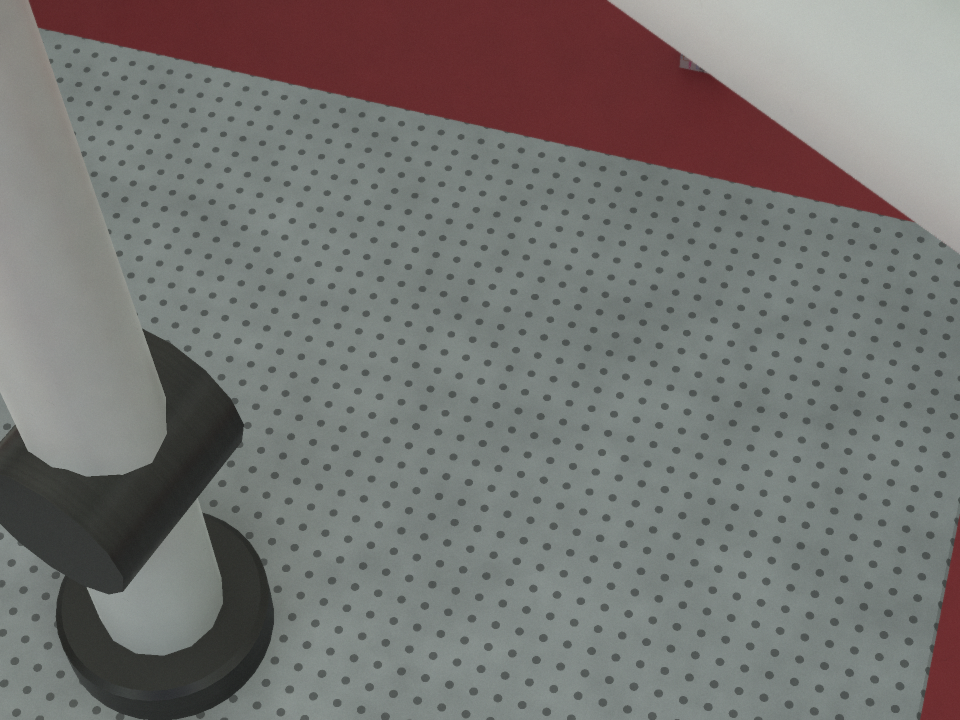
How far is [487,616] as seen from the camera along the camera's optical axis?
108.1cm

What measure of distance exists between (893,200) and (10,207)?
1.314 ft

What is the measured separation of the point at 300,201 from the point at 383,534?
0.256 meters

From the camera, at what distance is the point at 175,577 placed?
38.38 inches

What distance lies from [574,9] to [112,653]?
1722mm

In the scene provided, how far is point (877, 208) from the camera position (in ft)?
7.872

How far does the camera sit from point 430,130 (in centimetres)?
128.2

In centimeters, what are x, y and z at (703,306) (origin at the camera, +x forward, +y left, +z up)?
(119.7, -14.1, 3.4)

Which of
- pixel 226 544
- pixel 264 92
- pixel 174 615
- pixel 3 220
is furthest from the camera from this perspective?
pixel 264 92

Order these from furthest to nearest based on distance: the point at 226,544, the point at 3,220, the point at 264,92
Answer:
the point at 264,92 → the point at 226,544 → the point at 3,220

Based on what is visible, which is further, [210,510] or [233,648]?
[210,510]

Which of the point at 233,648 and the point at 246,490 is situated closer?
the point at 233,648

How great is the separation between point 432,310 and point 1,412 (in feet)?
0.896

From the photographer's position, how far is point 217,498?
1.128 metres

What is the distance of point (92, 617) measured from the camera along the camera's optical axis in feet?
3.437

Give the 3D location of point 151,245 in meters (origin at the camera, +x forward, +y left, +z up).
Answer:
(1.233, 0.213, 0.074)

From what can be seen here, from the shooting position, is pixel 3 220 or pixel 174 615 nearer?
pixel 3 220

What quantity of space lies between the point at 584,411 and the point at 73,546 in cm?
36.9

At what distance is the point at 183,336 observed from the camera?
1193mm

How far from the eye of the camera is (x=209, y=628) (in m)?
1.041

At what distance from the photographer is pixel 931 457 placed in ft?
3.717

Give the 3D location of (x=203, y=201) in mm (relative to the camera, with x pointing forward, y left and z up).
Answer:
(1252, 182, 104)

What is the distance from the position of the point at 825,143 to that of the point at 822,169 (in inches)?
80.99
